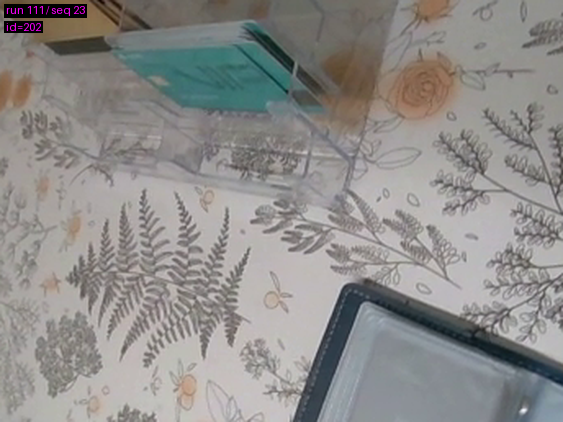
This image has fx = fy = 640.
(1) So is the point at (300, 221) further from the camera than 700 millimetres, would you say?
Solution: nope
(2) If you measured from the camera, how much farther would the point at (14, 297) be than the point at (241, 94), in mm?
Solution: 161
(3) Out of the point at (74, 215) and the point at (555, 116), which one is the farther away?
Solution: point at (74, 215)
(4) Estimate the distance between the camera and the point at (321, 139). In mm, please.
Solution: 306
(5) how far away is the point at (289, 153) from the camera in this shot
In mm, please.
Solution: 317
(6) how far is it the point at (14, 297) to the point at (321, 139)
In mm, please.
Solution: 276
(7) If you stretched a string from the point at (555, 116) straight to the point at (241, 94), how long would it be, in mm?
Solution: 126
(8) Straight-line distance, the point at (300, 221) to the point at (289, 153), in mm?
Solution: 36
